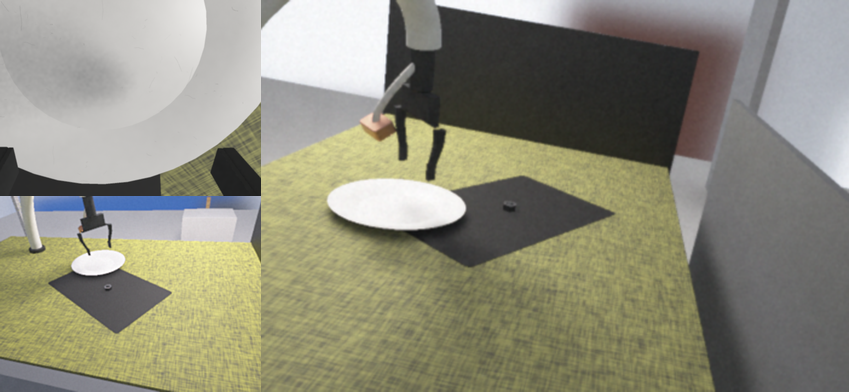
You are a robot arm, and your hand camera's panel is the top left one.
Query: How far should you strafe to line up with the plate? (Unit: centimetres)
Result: 0.8 to the left
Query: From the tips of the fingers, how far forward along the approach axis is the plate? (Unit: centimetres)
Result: 7.4
